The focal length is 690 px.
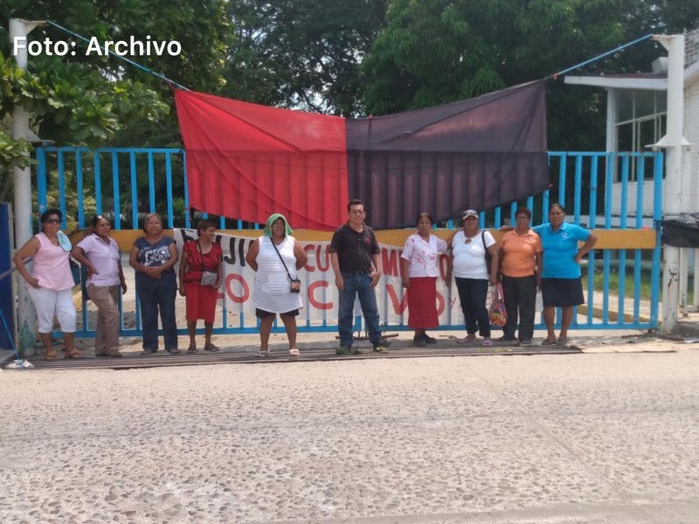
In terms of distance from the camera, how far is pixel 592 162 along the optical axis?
7.70 meters

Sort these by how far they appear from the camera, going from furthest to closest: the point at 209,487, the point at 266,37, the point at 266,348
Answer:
the point at 266,37
the point at 266,348
the point at 209,487

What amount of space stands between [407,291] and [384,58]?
1365cm

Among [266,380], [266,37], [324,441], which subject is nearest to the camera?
[324,441]

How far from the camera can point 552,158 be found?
2059 cm

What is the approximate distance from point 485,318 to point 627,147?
1312 centimetres

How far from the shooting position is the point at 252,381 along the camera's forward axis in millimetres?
5836

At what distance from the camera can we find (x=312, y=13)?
26.0 m

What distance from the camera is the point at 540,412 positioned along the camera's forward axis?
4816 millimetres

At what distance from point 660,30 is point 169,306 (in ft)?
69.5

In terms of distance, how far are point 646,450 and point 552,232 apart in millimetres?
3593

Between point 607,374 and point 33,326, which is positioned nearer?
point 607,374

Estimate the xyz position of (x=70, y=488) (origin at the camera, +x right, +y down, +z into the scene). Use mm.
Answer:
(-1450, 1178, 3607)

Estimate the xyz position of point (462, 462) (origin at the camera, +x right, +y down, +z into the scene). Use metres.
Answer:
(0.64, 1.13, 3.92)

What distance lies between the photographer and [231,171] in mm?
7434

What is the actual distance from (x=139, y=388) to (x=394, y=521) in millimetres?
3066

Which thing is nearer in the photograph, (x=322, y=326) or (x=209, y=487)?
(x=209, y=487)

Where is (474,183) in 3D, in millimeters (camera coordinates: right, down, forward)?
(1390, -867, 7699)

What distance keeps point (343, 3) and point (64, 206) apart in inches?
809

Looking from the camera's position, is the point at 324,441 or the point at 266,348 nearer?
the point at 324,441

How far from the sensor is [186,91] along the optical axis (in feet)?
24.4

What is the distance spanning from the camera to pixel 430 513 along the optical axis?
3.33m

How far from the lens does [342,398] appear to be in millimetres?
5223
